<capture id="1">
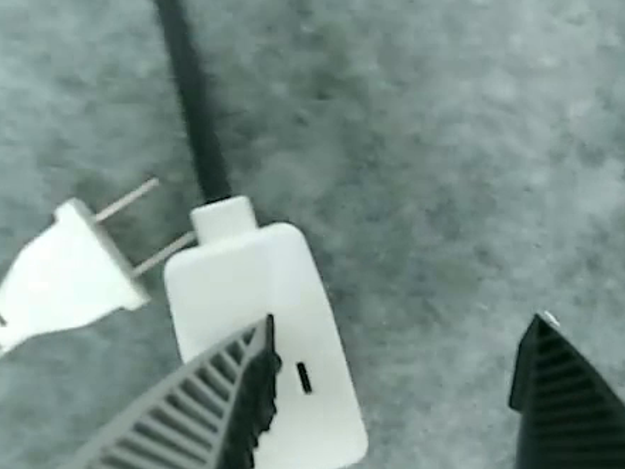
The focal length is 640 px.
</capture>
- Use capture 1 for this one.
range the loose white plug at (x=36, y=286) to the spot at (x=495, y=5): 11.3 centimeters.
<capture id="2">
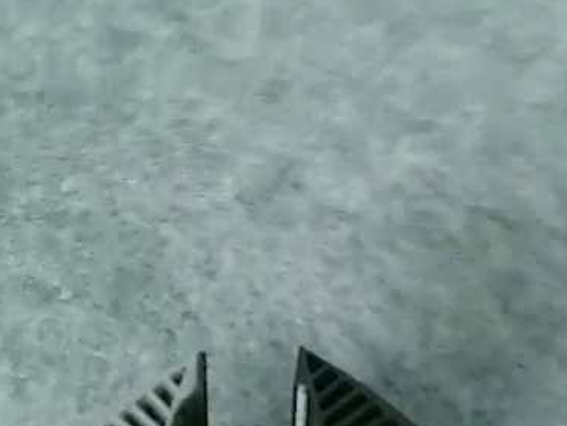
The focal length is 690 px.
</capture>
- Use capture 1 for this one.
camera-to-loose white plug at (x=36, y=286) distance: 12.1 centimeters.
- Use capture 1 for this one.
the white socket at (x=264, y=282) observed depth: 12.7 centimeters.
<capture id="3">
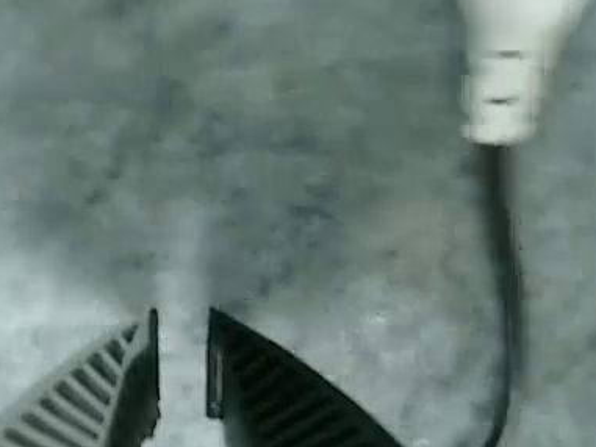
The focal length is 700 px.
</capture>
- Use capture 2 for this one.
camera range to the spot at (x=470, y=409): 17.3 centimeters.
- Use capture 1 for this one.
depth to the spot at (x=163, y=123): 13.1 centimeters.
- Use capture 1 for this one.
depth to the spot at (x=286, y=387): 12.7 centimeters.
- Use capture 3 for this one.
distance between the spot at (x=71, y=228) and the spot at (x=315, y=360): 5.0 centimeters.
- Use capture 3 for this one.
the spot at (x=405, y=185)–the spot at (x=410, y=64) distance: 2.0 centimeters.
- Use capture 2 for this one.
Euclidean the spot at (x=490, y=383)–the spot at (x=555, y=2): 12.0 centimeters.
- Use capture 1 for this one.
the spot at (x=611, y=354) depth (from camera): 15.3 centimeters.
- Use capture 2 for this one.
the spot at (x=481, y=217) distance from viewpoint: 19.1 centimeters.
